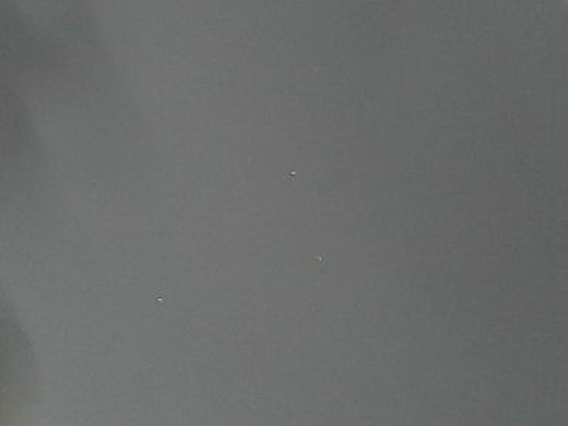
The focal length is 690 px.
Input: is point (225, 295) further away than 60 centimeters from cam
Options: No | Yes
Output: No
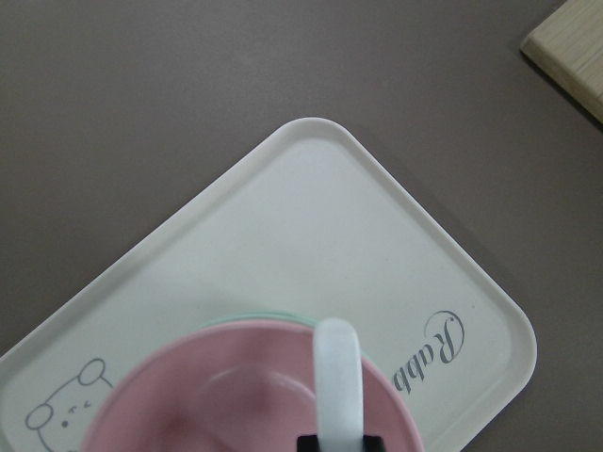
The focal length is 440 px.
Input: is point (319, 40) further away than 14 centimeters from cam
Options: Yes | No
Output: Yes
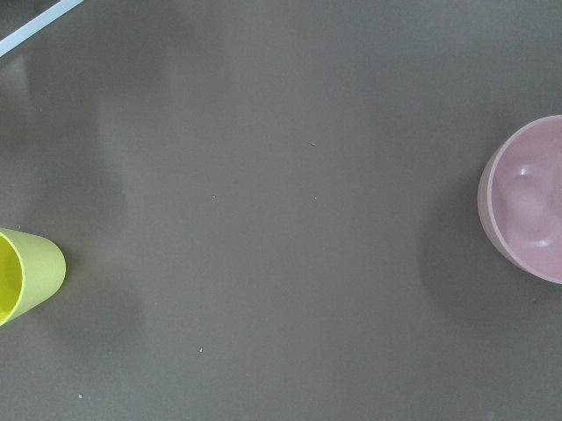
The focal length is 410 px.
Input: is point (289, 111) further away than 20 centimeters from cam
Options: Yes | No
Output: Yes
